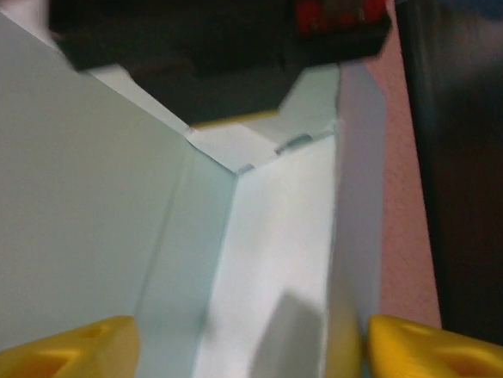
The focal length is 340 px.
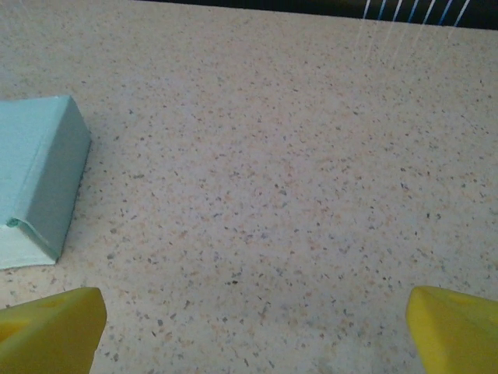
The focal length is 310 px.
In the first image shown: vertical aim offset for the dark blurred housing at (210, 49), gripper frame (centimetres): up 7.1
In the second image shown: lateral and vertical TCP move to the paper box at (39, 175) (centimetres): left 11.8, up 0.6
